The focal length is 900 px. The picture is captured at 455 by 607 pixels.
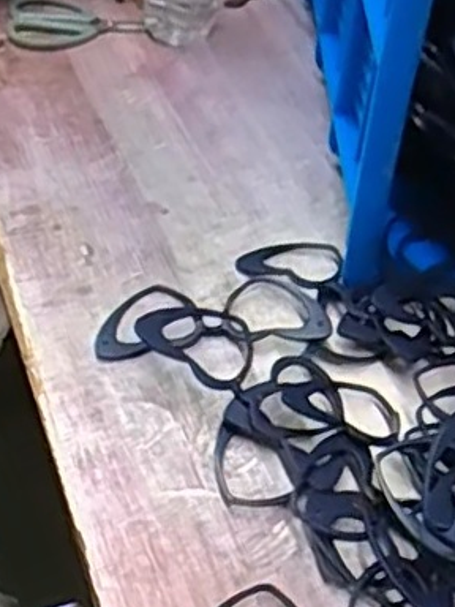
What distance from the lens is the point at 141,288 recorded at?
62.7cm

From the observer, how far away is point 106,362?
22.66 inches

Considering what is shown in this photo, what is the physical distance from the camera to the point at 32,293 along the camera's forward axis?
24.15 inches

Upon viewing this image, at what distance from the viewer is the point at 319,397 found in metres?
0.551

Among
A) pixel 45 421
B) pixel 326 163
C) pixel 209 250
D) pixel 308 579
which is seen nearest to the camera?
pixel 308 579

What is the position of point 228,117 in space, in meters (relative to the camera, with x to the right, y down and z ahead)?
(0.001, -0.158, 0.775)

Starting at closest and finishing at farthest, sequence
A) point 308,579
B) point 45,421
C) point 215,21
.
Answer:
point 308,579 → point 45,421 → point 215,21

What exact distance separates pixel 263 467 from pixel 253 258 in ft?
0.571

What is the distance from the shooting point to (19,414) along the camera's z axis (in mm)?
1568

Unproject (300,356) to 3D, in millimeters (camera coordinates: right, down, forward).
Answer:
(47, 34, 580)

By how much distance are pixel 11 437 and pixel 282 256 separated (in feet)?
3.442

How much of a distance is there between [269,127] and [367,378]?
0.272 meters

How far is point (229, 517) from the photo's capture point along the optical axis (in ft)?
1.665

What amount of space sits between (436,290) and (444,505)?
177mm

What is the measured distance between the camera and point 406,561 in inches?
19.14

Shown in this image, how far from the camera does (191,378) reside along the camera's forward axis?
57.1 cm

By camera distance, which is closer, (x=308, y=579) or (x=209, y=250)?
(x=308, y=579)

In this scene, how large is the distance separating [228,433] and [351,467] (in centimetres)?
7.6

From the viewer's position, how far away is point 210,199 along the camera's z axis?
0.694 m

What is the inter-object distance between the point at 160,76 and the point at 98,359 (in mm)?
328

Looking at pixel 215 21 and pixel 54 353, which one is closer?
pixel 54 353

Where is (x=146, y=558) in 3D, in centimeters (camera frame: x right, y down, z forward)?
(-4.4, 13.8, 48.7)
